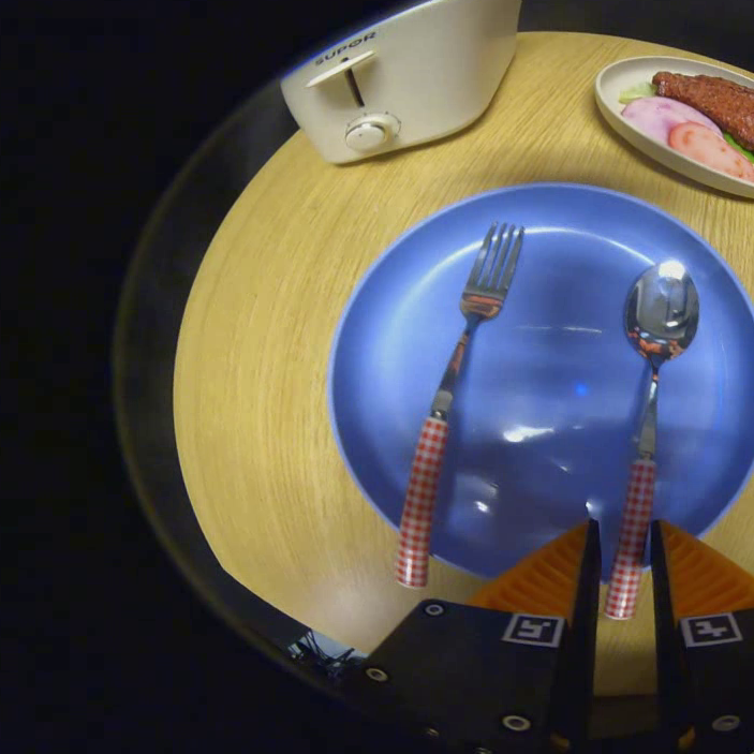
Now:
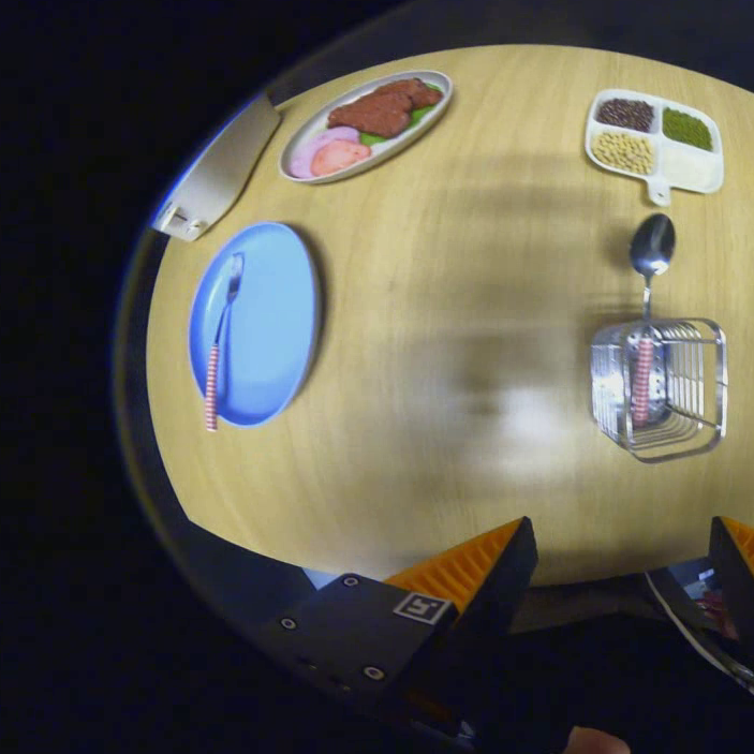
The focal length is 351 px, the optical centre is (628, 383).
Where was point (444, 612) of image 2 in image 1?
on the gripper
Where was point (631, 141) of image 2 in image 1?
out of view
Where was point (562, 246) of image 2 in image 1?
out of view
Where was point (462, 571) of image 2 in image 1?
on the gripper
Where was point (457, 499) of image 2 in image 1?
out of view
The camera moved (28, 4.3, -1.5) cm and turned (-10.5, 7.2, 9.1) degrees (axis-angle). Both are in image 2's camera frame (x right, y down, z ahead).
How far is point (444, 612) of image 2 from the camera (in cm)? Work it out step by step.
In image 1: it moves with the camera, so can't triangulate
Depth by eye ≈ 6.0 cm
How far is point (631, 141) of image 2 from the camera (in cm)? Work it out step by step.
In image 1: out of view, so can't triangulate
Depth by eye ≈ 27.0 cm
